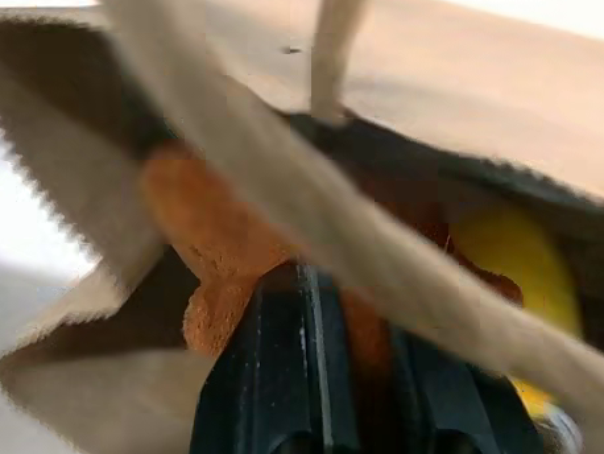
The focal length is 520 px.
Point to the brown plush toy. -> (x=198, y=236)
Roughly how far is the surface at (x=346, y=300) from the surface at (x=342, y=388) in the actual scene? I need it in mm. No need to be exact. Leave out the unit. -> 16
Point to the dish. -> not found
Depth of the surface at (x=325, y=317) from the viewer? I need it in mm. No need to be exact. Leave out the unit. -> 69
